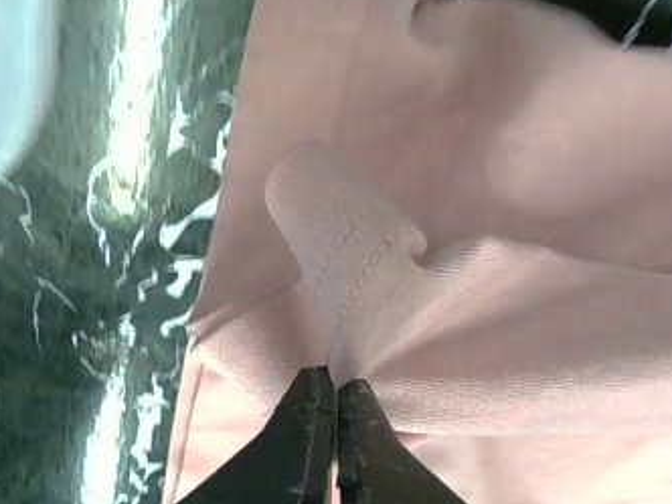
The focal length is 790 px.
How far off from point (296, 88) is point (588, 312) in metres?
0.100

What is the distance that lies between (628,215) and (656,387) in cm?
5.8

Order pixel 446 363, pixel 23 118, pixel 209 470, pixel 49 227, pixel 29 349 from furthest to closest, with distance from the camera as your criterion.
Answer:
pixel 209 470 > pixel 29 349 > pixel 49 227 > pixel 446 363 > pixel 23 118

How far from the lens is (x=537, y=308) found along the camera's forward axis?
182mm

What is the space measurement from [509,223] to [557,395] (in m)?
0.064

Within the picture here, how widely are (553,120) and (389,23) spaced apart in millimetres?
52

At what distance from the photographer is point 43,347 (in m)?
0.282

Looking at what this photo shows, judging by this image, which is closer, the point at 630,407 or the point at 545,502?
the point at 630,407

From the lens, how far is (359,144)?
0.225 m

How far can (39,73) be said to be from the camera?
117 millimetres

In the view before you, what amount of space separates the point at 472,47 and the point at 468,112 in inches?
0.69

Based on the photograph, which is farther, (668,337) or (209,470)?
(209,470)

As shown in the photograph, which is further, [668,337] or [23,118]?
[668,337]

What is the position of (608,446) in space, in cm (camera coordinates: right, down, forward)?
(10.8, 7.7, 30.6)

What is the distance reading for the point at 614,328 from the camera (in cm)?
18.9

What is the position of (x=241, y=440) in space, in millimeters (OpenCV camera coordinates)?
(-36, 72, 301)

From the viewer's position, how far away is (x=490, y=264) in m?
0.171

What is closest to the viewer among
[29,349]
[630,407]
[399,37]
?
[630,407]

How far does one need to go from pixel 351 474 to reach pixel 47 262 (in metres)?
0.196

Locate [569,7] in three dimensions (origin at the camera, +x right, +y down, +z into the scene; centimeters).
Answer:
(6.3, -6.6, 21.5)

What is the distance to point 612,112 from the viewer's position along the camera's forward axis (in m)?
0.218

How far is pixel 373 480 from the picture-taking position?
3.55 inches

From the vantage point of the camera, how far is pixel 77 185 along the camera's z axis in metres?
0.246
